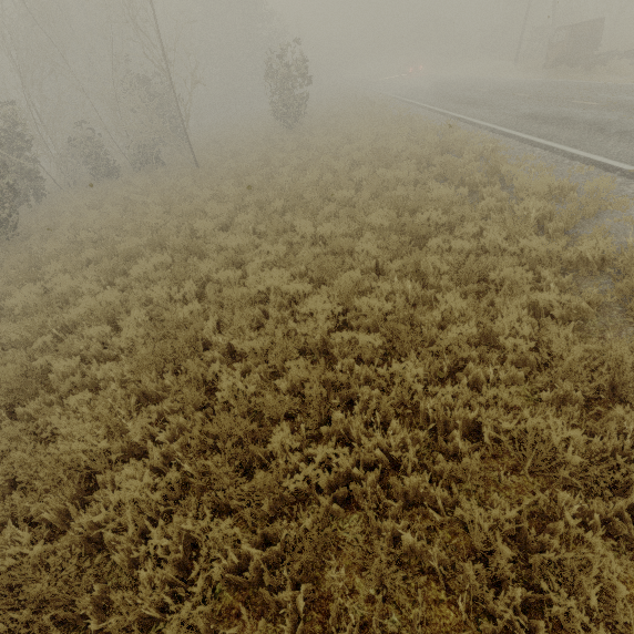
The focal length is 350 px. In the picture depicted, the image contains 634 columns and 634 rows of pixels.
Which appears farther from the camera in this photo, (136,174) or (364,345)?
(136,174)

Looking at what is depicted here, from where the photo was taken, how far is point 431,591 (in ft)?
9.60

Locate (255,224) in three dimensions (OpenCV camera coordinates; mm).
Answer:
(-1771, -2655, 10274)

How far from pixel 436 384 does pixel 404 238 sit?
3405 millimetres

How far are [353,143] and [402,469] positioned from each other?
15530 millimetres

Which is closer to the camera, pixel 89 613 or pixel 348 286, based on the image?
pixel 89 613

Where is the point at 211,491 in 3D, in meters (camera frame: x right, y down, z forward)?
(-1.17, 1.94, 3.89)

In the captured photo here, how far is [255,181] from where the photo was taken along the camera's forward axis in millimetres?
14077

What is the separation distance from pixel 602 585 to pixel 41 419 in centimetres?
674

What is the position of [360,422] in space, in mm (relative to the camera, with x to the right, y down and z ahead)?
(508, 1231, 4086)

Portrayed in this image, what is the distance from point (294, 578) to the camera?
3.12 m

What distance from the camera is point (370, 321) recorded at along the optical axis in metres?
5.60

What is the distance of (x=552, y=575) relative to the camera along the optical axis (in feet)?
8.70

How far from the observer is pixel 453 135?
42.1 ft

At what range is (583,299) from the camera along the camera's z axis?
4.98 meters

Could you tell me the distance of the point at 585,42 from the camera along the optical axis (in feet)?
74.9

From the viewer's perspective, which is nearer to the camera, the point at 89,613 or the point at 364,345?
the point at 89,613

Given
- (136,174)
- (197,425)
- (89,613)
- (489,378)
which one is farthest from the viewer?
(136,174)

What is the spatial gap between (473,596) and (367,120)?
72.5 feet

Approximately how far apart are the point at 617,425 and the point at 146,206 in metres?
16.4

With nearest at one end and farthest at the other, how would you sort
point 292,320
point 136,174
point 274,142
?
1. point 292,320
2. point 136,174
3. point 274,142
